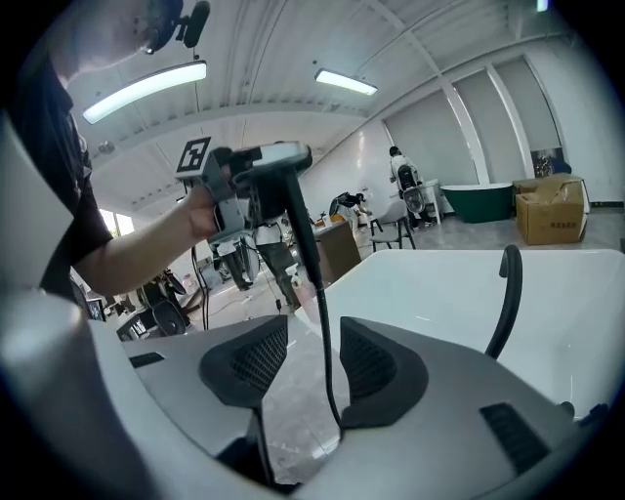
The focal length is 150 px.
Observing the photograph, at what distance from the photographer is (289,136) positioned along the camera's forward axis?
9.786 ft

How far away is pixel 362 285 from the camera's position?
859 millimetres

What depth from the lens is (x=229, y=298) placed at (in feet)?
9.21

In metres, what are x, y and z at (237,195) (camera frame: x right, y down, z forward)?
(-0.103, -0.066, 0.183)

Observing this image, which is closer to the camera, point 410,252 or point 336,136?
point 410,252

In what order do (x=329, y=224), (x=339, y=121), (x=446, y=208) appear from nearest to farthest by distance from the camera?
(x=329, y=224) → (x=446, y=208) → (x=339, y=121)

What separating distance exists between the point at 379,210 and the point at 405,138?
192.3cm

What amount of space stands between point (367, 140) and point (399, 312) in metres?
3.99

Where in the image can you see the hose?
(325, 342)

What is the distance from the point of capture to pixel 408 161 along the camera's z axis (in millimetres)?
2217

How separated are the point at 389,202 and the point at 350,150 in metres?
1.85

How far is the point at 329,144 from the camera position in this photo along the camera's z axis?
4024mm

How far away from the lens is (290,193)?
0.638 ft

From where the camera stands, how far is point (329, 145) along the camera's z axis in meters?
4.05

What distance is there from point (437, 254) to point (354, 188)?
13.061ft

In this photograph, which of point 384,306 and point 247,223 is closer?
point 247,223

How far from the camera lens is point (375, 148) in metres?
3.17

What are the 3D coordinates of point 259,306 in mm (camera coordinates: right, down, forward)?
(-829, 950, 2080)
